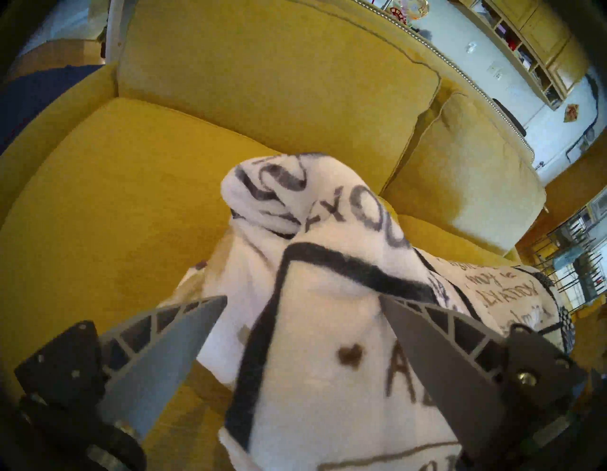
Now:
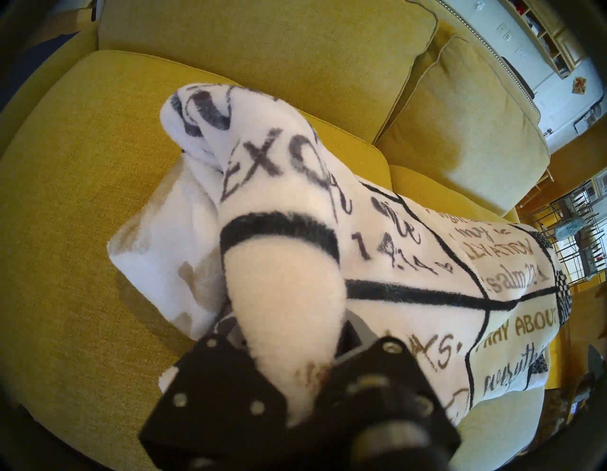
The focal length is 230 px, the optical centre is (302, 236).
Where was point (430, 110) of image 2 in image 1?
[433, 163]
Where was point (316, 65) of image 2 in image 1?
[332, 127]
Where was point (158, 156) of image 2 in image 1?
[197, 217]
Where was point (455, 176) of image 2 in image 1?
[458, 222]
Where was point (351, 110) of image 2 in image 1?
[362, 167]
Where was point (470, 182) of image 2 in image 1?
[473, 226]
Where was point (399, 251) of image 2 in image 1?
hidden
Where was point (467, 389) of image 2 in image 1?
hidden
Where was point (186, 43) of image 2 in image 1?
[212, 102]
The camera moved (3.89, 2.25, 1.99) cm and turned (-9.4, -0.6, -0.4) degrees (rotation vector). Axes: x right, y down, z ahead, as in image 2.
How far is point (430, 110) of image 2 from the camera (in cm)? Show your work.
In image 1: (433, 163)
Lens distortion: too large to triangulate
Estimated depth ≈ 47.5 cm
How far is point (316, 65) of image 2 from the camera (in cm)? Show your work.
In image 1: (332, 127)
Lens distortion: too large to triangulate
Estimated depth ≈ 37.6 cm
